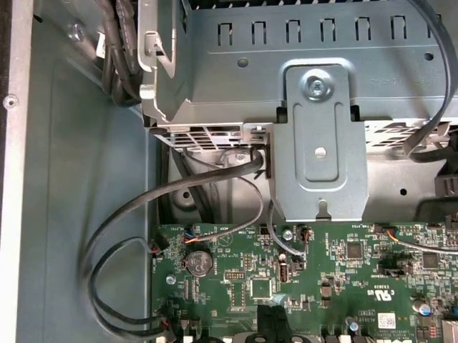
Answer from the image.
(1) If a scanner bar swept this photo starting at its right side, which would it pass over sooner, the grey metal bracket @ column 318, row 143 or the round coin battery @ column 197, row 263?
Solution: the grey metal bracket
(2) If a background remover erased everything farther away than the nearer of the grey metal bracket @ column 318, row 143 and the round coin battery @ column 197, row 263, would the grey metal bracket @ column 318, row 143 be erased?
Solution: no
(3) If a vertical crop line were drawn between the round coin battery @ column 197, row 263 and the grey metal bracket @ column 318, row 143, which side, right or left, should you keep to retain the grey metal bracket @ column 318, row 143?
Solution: right
